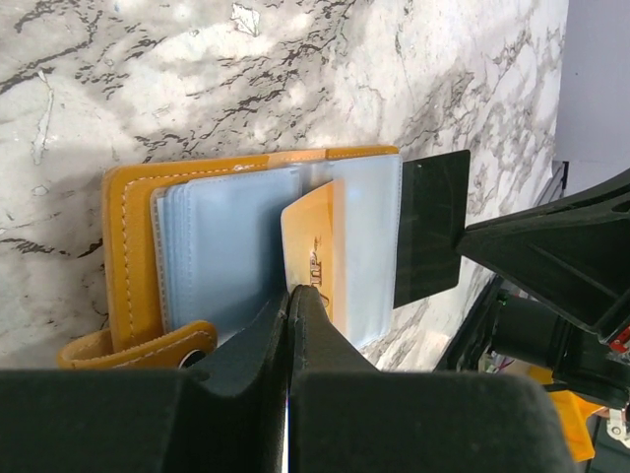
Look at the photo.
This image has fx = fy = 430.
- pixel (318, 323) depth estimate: 4.1 in
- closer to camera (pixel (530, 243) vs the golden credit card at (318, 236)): the golden credit card at (318, 236)
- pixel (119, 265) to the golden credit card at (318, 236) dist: 2.7 in
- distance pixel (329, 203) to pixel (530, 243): 5.0 in
